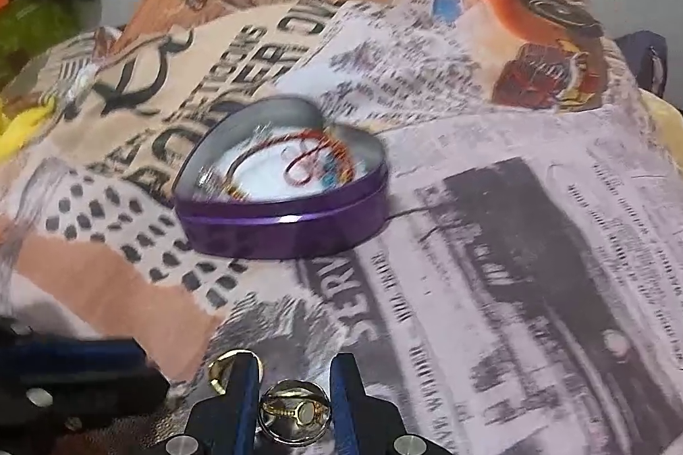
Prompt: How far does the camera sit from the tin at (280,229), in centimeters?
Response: It's about 17.6 cm away.

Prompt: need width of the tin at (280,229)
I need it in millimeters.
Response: Looks like 98 mm.

